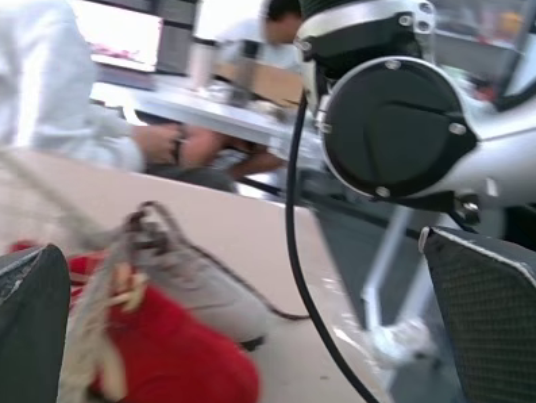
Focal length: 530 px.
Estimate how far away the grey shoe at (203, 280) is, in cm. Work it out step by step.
Actual span ≈ 12.1 cm
Edges: (130, 224), (268, 330)
Span in pixels = √((268 - 130)² + (330 - 224)²) = 174 px
Distance from the camera = focal length · actual span / span in pixels = 530 · 12.1 / 174 = 36.9 cm
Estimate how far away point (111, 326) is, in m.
0.300
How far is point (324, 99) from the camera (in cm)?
25.0
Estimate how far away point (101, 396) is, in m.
0.307
